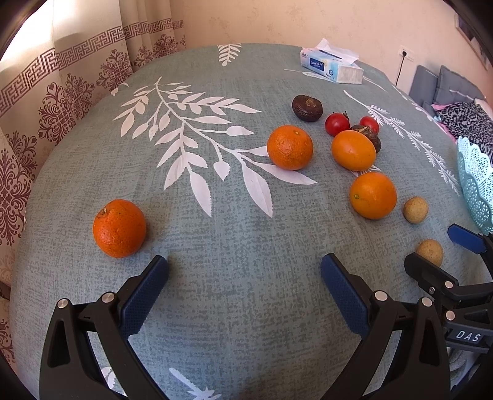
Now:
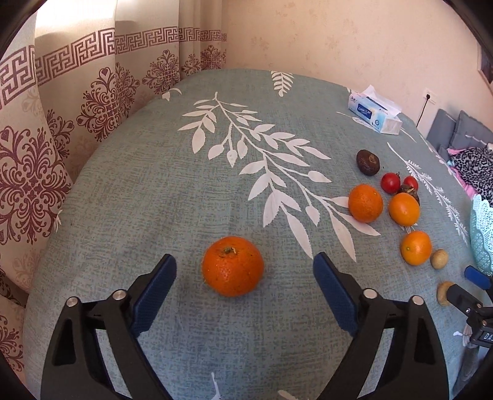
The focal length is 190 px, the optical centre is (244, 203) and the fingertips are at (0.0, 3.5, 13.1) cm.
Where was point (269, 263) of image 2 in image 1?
[162, 225]
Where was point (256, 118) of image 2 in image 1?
[188, 90]
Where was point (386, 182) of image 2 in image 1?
[330, 125]
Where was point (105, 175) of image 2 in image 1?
[52, 174]
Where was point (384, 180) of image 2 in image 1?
[328, 122]
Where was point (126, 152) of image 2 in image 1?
[69, 150]
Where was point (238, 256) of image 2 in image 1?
[108, 215]
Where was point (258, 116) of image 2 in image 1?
[191, 88]
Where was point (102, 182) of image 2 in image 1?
[50, 180]
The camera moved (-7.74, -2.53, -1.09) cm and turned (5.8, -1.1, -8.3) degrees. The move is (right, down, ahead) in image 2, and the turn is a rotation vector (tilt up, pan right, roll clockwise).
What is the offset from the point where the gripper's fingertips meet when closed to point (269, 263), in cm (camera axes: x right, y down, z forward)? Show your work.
Match in image 1: (162, 225)
Lens distortion: small
With the camera's turn undone = (162, 225) rotated by (-5.8, 1.1, 8.3) degrees = (161, 232)
Parallax in x = 161 - 269 = -108 px
Pixels from centre = 161 - 244 = -83 px
Depth = (focal length · move right - pixels from centre · move ahead) / parallax = (190 · (-7.74) - (-83) · (-1.09)) / (-108) = (-1470.6 - 90.47) / (-108) = -1561.07 / (-108) = 14.5 cm
Right of the camera ≈ 1.9 cm
Down from the camera ≈ 4.8 cm
From the fingertips = (right, down, depth) - fingertips = (1.9, 4.8, 14.5) - (0.0, 3.5, 13.1) = (1.9, 1.3, 1.4) cm
Between the fingers? maybe
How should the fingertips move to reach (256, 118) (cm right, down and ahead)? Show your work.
Match in image 1: (188, 90)
Lens distortion: too large to triangulate
Depth by eye ≈ 28.0 cm
Right of the camera ≈ 1.9 cm
Down from the camera ≈ -13.5 cm
From the fingertips = (right, down, depth) - fingertips = (1.9, -13.5, 28.0) - (0.0, 3.5, 13.1) = (1.9, -17.0, 14.9) cm
Between the fingers? no
